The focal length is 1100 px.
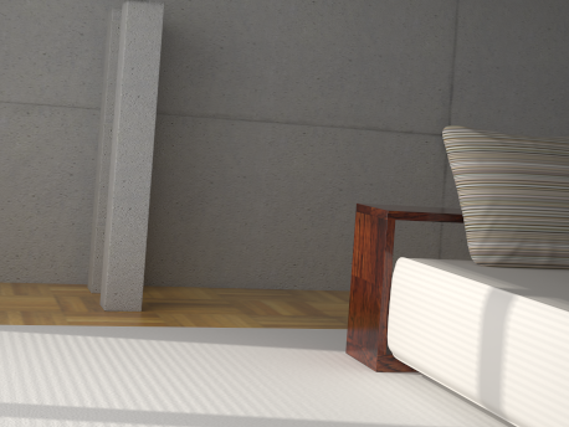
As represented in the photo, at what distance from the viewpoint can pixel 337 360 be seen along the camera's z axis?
16.8 feet

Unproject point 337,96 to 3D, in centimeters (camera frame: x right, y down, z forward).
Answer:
(35, -78, 726)

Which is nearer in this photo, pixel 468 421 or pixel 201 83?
pixel 468 421

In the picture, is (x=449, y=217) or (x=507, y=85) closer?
(x=449, y=217)

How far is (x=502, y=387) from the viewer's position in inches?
152

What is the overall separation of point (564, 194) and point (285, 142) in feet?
8.80

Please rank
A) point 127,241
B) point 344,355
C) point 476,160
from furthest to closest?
point 127,241 → point 344,355 → point 476,160

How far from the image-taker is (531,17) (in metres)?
7.62

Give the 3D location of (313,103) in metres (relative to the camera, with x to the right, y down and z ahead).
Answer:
(0.19, -0.73, 7.22)

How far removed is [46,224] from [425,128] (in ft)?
8.49

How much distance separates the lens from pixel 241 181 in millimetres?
7129

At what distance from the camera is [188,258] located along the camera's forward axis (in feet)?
23.2

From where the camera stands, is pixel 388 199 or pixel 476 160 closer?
pixel 476 160

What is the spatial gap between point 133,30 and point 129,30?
0.07 ft

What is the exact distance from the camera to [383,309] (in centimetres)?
489

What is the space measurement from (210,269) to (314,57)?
5.06 feet

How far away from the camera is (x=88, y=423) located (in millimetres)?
3796

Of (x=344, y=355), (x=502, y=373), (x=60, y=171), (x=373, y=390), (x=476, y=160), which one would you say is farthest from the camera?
(x=60, y=171)

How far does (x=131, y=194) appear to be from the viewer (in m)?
5.98

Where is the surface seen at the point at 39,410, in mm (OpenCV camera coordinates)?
(-851, 680, 3926)

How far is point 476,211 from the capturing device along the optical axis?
4748mm

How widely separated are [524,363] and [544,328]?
170mm

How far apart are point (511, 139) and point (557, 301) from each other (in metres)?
1.35
